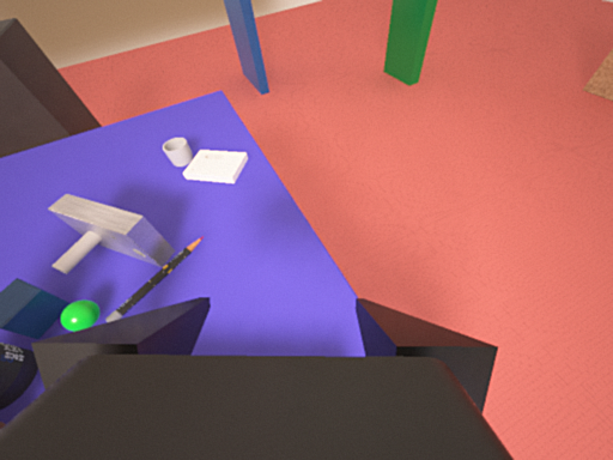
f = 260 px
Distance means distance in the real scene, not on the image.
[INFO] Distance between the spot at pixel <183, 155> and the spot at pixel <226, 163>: 2.7in
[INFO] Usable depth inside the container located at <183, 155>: 1.0in
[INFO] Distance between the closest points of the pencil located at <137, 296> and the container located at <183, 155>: 6.0in
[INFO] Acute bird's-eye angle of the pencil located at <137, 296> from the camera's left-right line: 54 degrees
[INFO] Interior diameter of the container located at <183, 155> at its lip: 1.2in
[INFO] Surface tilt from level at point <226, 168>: 0 degrees
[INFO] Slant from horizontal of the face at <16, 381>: 89 degrees
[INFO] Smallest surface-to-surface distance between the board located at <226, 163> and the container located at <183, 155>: 0.4in
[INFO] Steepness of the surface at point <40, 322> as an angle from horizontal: 90 degrees
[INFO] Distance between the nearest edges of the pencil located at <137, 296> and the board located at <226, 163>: 3.6in
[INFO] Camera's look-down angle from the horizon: 53 degrees
